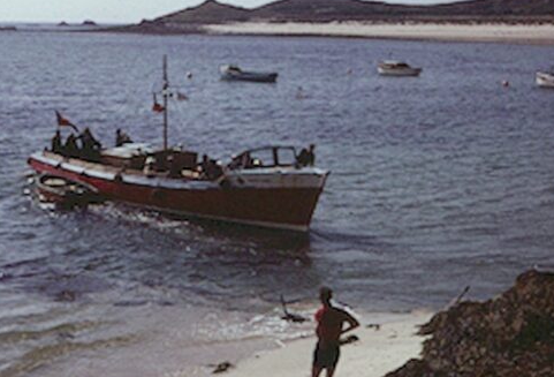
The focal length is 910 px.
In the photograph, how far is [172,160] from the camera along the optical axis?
2847cm

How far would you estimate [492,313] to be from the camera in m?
12.7

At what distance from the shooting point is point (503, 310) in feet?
41.1

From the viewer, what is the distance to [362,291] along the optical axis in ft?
68.3

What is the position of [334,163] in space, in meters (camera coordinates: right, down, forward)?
(2.51, -1.11, 39.80)

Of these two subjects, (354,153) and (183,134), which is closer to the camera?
(354,153)

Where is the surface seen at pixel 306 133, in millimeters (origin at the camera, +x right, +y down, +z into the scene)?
(1667, -3090, 50914)

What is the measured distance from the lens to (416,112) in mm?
61660

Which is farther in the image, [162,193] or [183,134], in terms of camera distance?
[183,134]

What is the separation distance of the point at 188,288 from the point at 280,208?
6.20 m

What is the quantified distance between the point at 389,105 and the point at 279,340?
50874 mm

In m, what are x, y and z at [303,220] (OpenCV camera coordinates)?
(0.77, 0.94, 26.54)

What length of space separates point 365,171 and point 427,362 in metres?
25.6

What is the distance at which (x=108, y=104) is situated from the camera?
66.3 meters

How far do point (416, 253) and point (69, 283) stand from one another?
9.08 metres

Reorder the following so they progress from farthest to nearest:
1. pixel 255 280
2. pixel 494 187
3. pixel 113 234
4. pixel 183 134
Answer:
pixel 183 134, pixel 494 187, pixel 113 234, pixel 255 280

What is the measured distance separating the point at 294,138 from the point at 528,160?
12.9 m

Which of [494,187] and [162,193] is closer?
[162,193]

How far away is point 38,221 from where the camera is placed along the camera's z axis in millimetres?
28002

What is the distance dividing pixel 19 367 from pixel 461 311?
24.7 feet

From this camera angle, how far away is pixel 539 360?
11.0 meters

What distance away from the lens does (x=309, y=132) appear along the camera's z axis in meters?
51.4

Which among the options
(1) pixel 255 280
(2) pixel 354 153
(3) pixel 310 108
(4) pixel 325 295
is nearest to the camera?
(4) pixel 325 295
